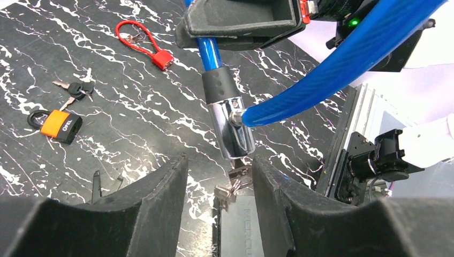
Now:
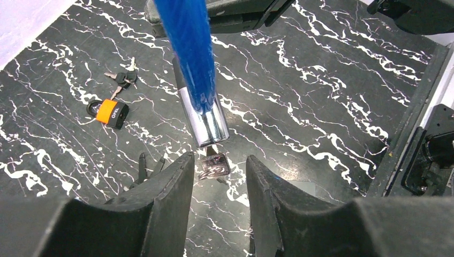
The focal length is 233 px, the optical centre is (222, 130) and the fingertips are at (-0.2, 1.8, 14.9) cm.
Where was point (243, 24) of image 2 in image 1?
[251, 45]
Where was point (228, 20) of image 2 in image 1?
[242, 40]
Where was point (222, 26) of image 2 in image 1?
[236, 44]
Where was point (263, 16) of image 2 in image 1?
[268, 41]
